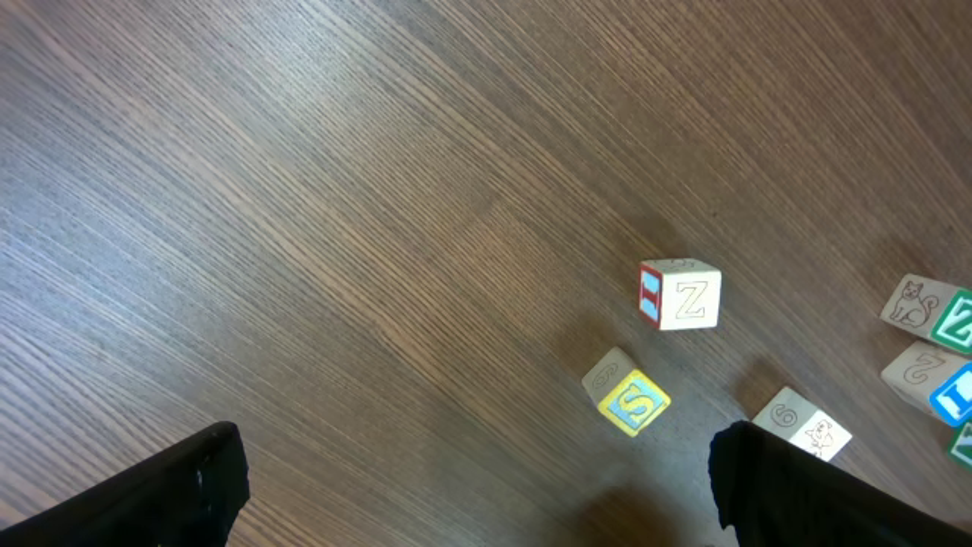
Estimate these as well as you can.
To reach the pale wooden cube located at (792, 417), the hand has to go right.
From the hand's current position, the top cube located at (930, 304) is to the right.
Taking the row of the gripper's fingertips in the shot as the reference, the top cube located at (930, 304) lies above it.
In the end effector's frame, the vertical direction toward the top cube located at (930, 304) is down.
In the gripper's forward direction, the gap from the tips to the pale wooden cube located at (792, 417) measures 14cm.
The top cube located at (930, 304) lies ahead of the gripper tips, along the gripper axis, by 16cm.
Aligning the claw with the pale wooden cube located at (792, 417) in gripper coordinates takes 17cm to the right and 12cm down.
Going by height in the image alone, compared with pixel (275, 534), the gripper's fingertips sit higher.
